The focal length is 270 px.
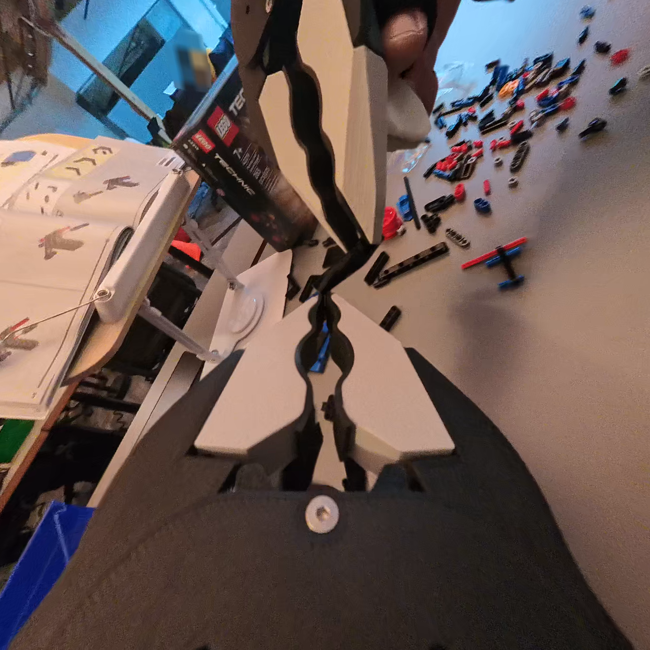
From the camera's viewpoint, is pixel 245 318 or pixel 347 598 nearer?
pixel 347 598

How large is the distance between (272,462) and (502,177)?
307mm

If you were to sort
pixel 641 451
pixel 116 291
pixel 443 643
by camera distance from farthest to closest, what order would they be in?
1. pixel 116 291
2. pixel 641 451
3. pixel 443 643

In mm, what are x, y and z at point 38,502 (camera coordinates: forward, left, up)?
(1236, 1299, -803)

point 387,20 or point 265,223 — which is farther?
point 265,223

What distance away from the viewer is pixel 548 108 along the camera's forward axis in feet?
0.813

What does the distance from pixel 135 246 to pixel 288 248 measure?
21.9 cm

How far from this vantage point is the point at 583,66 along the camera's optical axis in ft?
0.811

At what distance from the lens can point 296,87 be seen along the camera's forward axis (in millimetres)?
125

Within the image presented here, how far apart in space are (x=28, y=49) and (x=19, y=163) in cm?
766.4

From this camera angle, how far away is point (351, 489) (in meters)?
0.210

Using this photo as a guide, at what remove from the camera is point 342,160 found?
104 mm

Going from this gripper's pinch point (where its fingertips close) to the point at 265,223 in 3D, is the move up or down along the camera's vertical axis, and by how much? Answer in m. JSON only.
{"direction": "up", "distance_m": 0.131}

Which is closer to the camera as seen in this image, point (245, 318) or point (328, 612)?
point (328, 612)

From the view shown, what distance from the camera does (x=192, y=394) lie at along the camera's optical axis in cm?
7.8

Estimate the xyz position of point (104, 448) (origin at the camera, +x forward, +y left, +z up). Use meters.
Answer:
(1.708, 1.379, -0.771)

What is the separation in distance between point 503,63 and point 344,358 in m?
0.438

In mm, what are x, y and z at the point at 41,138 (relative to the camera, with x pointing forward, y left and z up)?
(359, 373, 246)

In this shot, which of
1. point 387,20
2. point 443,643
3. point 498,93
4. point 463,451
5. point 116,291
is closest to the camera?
point 443,643

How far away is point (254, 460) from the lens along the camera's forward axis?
0.063 metres

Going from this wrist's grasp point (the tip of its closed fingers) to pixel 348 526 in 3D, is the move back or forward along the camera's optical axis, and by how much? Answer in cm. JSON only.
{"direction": "back", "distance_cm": 10.4}

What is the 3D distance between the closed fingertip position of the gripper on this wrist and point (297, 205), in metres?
0.285

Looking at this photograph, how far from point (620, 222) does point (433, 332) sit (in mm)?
136

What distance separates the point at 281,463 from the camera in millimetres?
74

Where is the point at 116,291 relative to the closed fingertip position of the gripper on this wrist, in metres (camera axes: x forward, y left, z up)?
(0.086, 0.181, 0.014)

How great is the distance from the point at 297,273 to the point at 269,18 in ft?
0.933

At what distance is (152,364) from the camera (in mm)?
1315
